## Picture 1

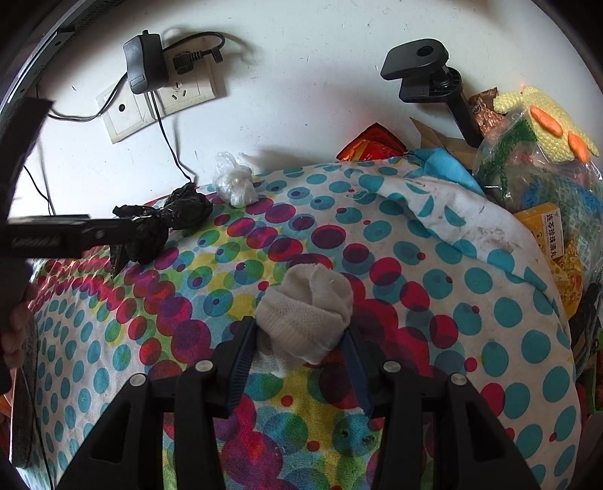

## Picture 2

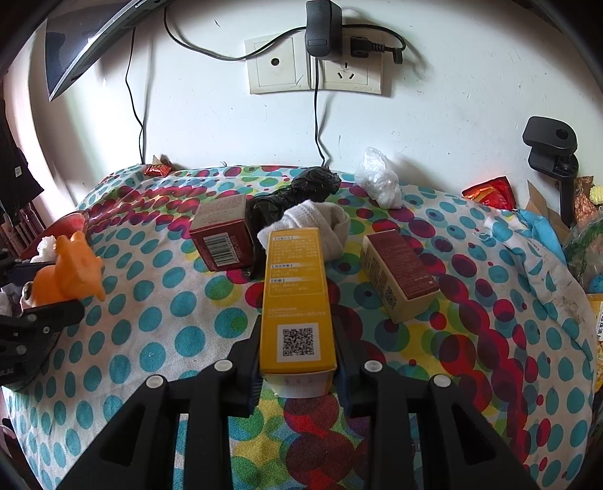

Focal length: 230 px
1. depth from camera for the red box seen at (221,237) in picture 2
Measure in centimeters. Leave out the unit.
16.2
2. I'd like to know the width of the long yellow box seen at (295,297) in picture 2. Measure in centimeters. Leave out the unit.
3.0
